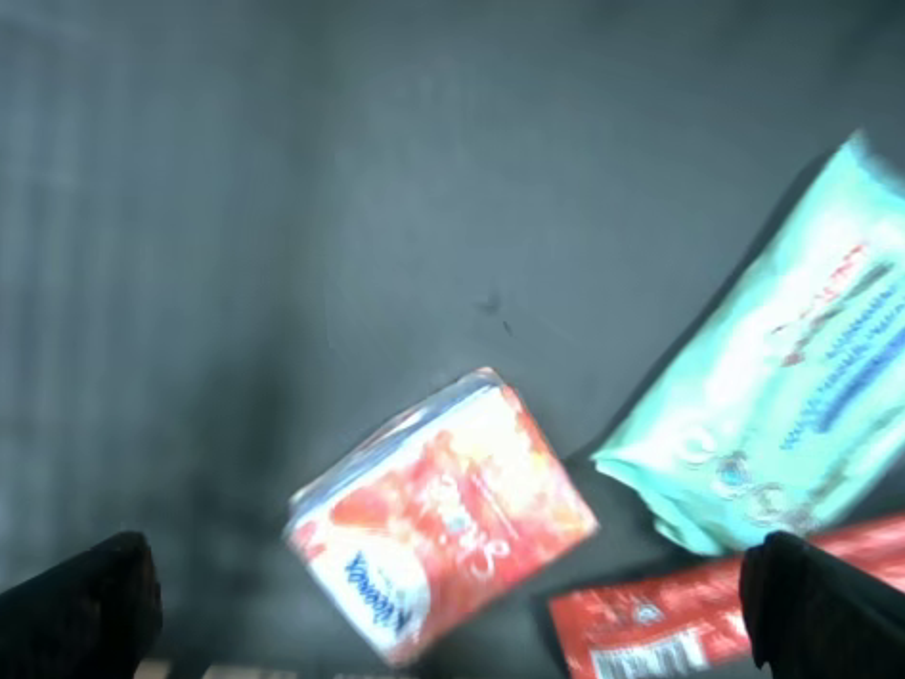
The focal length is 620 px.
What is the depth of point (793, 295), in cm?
18.4
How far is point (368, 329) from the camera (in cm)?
17.6
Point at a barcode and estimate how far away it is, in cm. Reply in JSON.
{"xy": [668, 658], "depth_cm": 18.2}
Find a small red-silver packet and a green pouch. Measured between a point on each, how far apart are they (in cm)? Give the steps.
Small red-silver packet: pixel (446, 509), depth ≈ 16.6 cm
Green pouch: pixel (871, 305), depth ≈ 18.3 cm
Difference in the image plane ≈ 13.8 cm
Depth difference = 18.3 − 16.6 = 1.7 cm
Straight-line distance = √(difference in the image plane² + depth difference²) = √(13.8² + 1.7²) = 13.9 cm
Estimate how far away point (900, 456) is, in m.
0.194
